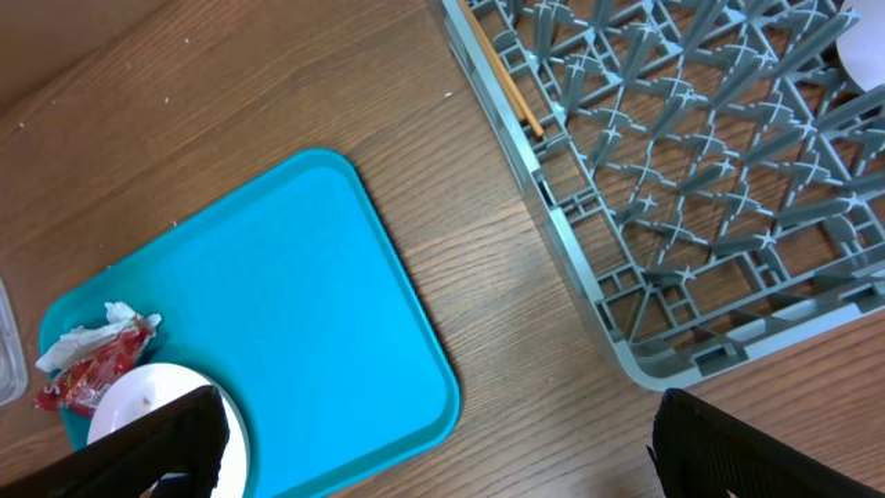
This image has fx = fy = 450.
Operator: In a 1x2 grid whose cells are indexed by decreasing x, which cell contains the grey dish rack at (708, 222), column 0 or column 1? Return JSON.
Robot: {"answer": "column 0"}
Operator: If the gripper is at the image centre, which way, left or right, must it move in the image to reach the grey dish rack at (708, 222)? Return JSON.
Robot: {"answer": "right"}
